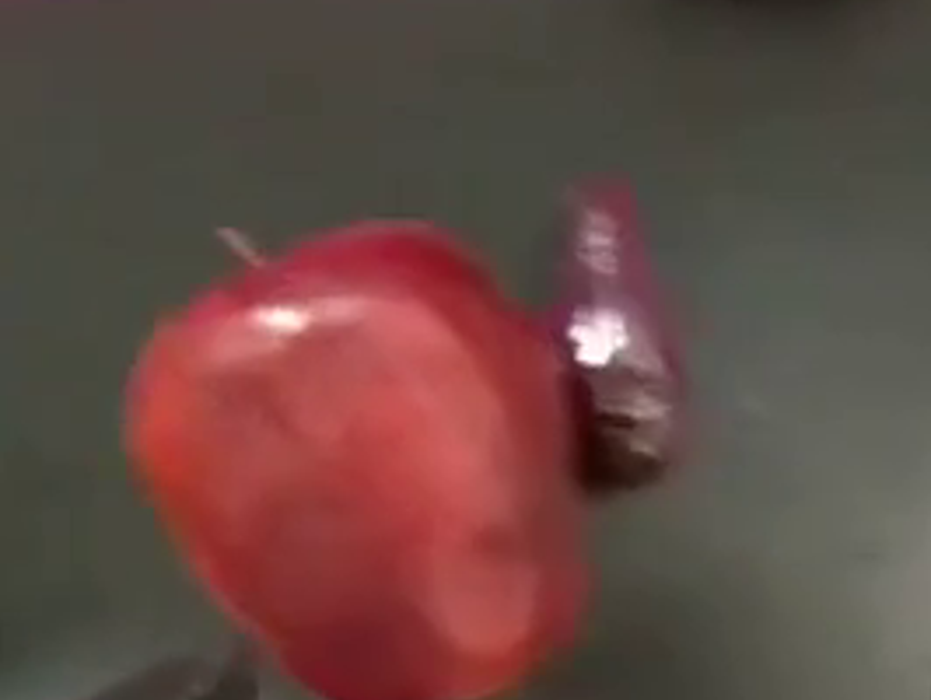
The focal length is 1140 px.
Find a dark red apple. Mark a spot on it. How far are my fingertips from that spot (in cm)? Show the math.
Where the fingertips would meet: at (605, 674), depth: about 11.0 cm
Dark red apple: at (369, 467), depth: about 15.5 cm
Ahead = object depth - fingertip depth = 15.5 - 11.0 = 4.5 cm
Right of the fingertips: about -2.8 cm
Down from the fingertips: about -2.0 cm
Distance = sqrt(ahead^2 + right^2 + down^2) = sqrt(4.5^2 + (-2.8)^2 + (-2.0)^2) = 5.7 cm
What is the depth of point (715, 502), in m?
0.216
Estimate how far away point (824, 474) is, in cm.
21.7
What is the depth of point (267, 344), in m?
0.156
